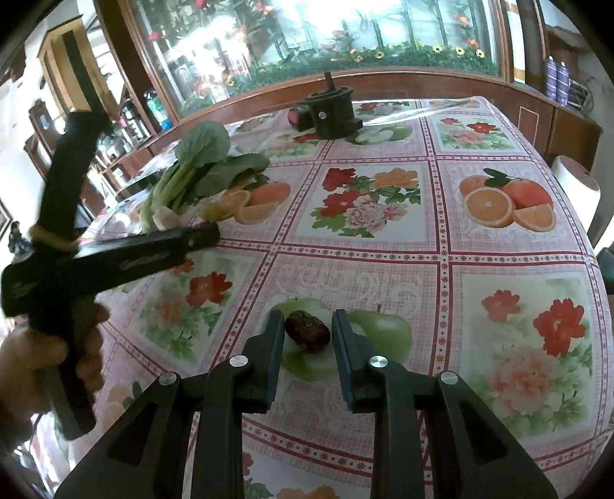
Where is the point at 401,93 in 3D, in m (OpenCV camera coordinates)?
(0.415, -0.698, 0.775)

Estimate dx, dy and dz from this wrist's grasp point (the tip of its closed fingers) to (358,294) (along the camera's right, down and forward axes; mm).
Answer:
(31, -14, 7)

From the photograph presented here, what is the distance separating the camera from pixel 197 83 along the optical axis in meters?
0.970

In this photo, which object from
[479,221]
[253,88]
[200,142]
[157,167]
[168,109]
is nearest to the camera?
[479,221]

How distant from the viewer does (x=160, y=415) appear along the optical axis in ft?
0.150

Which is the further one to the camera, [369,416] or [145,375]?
[145,375]

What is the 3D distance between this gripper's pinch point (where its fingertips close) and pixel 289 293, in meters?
0.027

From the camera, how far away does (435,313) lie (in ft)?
0.363

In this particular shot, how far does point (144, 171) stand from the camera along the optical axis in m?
0.487

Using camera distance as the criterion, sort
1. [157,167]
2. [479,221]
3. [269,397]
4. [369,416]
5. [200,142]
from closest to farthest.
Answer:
[269,397], [369,416], [479,221], [200,142], [157,167]

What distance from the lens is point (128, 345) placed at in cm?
15.4

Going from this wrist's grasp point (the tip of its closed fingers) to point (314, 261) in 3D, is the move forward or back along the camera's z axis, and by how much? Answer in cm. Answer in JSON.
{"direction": "forward", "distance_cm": 3.2}

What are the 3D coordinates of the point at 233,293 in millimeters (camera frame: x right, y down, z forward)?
(-52, 27, 162)

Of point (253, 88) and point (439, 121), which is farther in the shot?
point (253, 88)

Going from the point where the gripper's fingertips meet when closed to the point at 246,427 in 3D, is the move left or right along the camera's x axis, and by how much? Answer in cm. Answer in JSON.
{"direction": "left", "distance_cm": 3.3}

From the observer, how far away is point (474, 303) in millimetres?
103

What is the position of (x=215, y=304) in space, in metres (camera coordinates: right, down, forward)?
(-0.065, 0.035, 0.160)

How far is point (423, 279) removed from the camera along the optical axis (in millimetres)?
126

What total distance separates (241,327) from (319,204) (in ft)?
0.389

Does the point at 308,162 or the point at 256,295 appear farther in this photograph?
the point at 308,162

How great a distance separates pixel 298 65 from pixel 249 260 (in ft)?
3.644

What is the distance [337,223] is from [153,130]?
1.672 meters

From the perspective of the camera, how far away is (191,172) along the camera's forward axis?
0.917 feet

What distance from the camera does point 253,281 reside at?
16.5 centimetres

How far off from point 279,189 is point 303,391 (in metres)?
0.186

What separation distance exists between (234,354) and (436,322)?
118 mm

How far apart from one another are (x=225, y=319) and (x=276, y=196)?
0.418 feet
